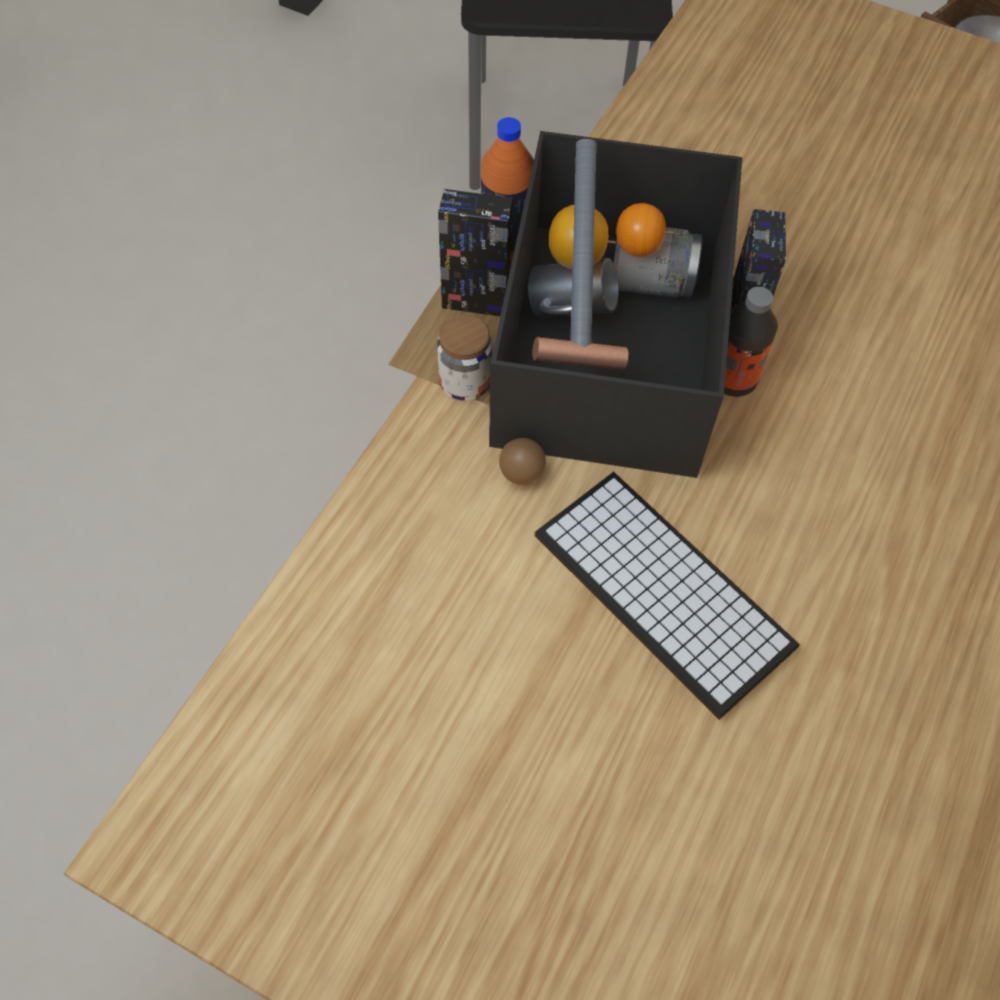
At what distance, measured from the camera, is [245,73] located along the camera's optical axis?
2885mm

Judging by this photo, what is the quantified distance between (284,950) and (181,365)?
1576 mm

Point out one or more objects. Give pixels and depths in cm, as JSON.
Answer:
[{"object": "bottle", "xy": [749, 342], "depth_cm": 134.7}, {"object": "mug", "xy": [558, 289], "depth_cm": 143.1}]

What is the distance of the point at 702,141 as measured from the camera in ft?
5.512

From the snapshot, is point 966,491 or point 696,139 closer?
point 966,491

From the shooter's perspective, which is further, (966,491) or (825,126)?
(825,126)

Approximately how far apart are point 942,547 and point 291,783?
80.0 centimetres

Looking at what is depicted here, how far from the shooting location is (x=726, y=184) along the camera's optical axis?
1459mm

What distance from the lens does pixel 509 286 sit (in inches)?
51.44

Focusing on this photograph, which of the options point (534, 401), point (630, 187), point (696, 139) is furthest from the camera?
point (696, 139)

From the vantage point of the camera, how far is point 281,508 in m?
2.235

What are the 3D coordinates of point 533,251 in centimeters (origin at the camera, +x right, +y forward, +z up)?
(4.7, 155.8, 34.5)

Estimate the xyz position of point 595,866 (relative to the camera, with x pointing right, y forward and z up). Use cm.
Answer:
(9.7, 114.0, -37.3)

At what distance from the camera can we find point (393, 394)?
2.381m

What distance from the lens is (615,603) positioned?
50.20 inches

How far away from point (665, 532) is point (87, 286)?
171.7 cm

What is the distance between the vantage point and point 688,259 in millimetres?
1451

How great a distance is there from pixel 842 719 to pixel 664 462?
36.1cm
